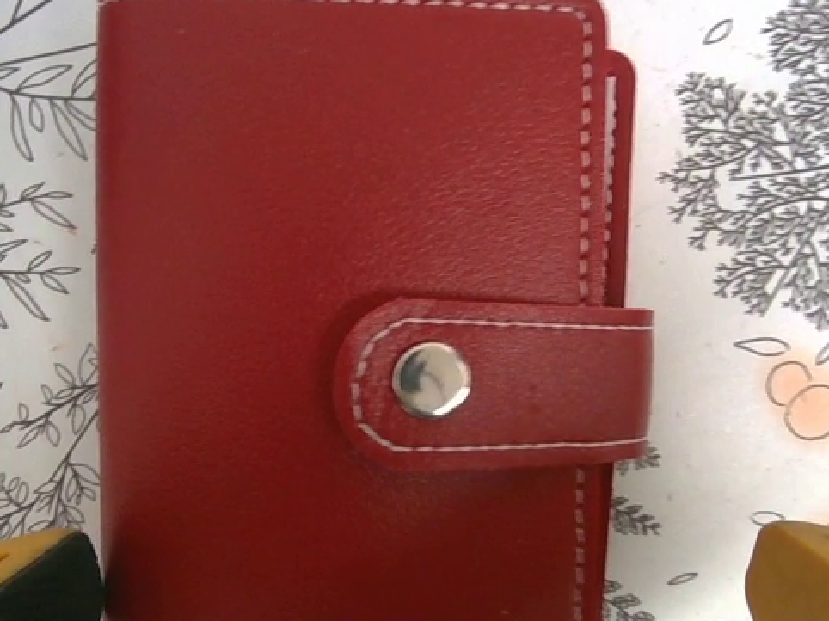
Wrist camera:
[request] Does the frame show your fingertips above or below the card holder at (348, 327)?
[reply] Below.
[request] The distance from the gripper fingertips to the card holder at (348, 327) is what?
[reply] Approximately 3.4 cm.
